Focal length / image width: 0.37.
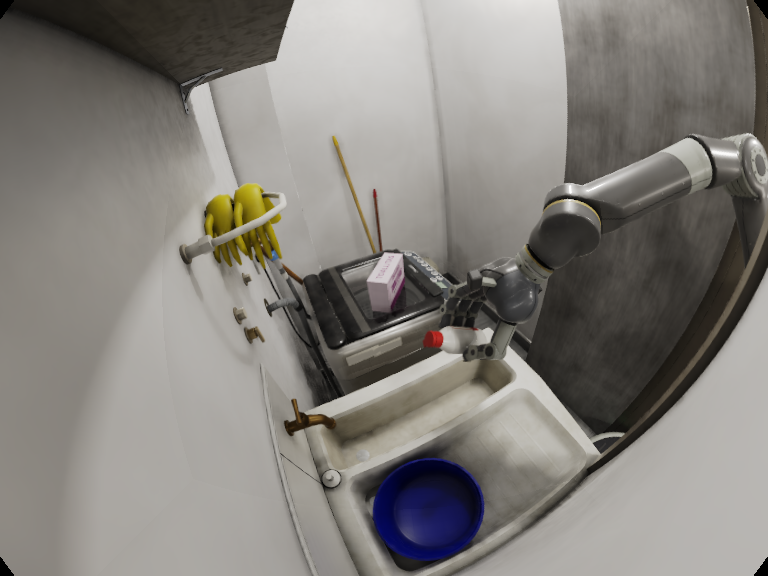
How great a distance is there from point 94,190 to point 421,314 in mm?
794

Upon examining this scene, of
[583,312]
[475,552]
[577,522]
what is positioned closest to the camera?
[577,522]

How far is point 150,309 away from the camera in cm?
19.0

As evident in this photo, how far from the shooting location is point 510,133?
1114mm

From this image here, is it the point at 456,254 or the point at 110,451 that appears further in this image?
the point at 456,254

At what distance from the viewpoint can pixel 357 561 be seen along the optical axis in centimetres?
32.7

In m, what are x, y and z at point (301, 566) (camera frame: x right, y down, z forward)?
(-0.093, 0.313, 0.197)

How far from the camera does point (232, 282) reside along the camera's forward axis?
1.674 feet

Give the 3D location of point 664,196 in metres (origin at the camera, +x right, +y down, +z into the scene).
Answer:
(0.378, -0.123, 0.231)

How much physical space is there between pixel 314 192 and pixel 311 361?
954 millimetres

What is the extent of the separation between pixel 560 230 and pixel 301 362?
1018mm

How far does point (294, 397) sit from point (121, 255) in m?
0.587

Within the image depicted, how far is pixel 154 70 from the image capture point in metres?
0.239

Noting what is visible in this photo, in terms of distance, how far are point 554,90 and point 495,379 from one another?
1.096 metres

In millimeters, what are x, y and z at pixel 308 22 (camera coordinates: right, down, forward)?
(-396, -1391, 976)

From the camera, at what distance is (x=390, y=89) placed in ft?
4.463

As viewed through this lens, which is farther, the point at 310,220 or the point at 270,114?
the point at 310,220

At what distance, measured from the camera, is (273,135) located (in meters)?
0.924

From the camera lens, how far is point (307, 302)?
0.966 metres

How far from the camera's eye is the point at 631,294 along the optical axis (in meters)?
0.752

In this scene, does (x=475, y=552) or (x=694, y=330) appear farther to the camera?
(x=694, y=330)

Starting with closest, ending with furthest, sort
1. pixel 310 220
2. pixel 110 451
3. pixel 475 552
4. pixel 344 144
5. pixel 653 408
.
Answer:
1. pixel 110 451
2. pixel 653 408
3. pixel 475 552
4. pixel 344 144
5. pixel 310 220

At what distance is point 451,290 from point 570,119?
0.831 metres
